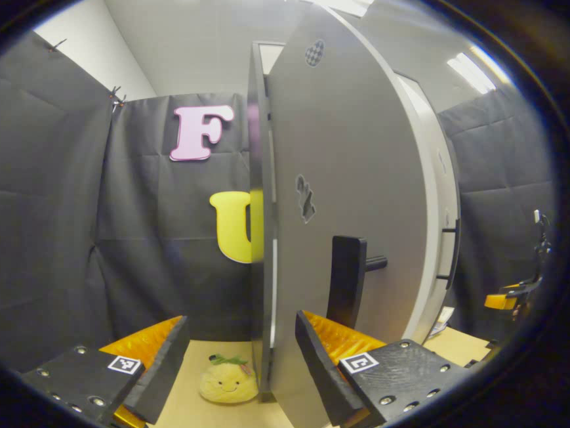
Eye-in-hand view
[request] Guess how far point <304, 121> is from the lens. I need it in cm.
[reply] 26.5 cm from the camera.
[request] Tell me how far into the scene point <134, 237> sits, measured from the camera. I need it in cm.
[reply] Somewhere near 70.8 cm.
[request] Out of point <81, 149> and point <212, 113>, which is closer in?
[reply] Point <81, 149>, I think.
